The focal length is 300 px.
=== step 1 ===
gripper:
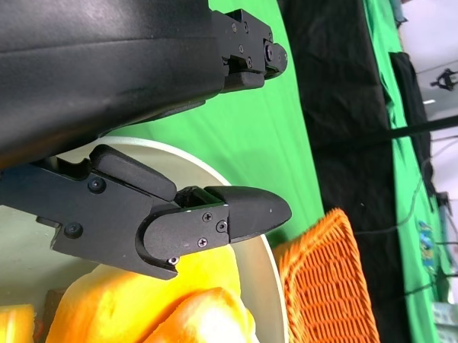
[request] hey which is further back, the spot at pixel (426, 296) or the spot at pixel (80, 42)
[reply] The spot at pixel (426, 296).
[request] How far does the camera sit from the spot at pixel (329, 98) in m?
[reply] 0.720 m.
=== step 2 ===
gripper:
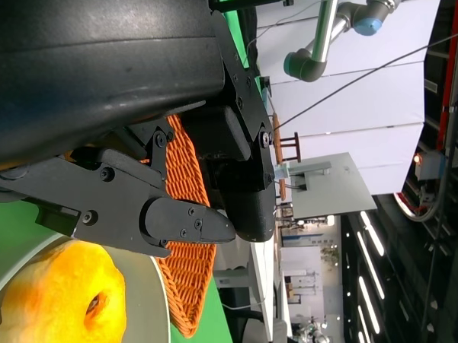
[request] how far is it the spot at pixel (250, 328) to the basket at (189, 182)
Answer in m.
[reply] 1.530 m.
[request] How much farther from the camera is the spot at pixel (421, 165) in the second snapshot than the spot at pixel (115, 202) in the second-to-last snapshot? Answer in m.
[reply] 3.878 m.
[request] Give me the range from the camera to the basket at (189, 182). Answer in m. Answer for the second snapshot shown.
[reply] 0.454 m.
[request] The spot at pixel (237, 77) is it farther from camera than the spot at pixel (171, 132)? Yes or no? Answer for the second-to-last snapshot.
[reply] No.
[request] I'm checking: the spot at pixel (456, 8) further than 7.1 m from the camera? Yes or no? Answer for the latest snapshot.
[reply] No.
